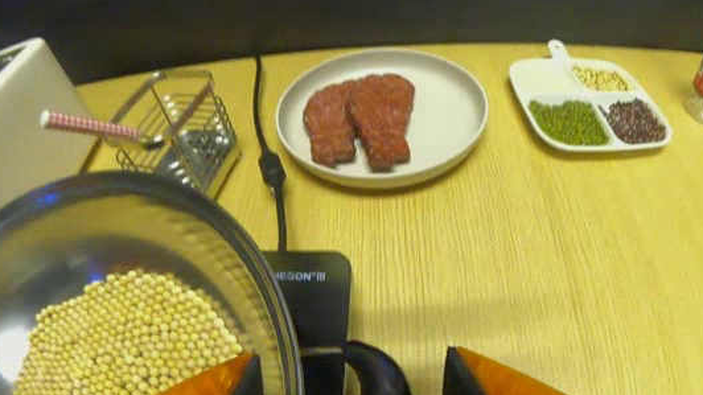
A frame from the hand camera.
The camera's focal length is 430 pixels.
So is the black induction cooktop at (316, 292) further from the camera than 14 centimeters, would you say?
Yes.
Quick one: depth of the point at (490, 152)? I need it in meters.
About 0.378 meters from the camera.
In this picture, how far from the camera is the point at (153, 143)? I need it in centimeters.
29.6 centimeters.
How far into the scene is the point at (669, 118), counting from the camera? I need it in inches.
Close to 14.7 inches.
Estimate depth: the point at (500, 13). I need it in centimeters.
I'd say 45.6 centimeters.
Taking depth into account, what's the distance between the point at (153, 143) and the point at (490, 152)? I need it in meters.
Estimated: 0.293 meters.
